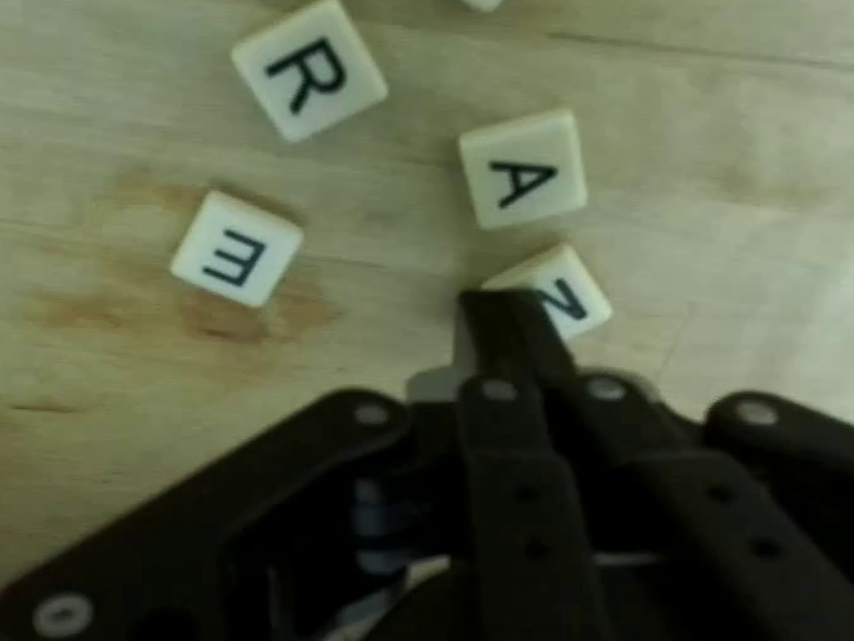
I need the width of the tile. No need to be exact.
2 cm
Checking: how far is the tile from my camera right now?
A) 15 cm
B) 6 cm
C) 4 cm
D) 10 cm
A
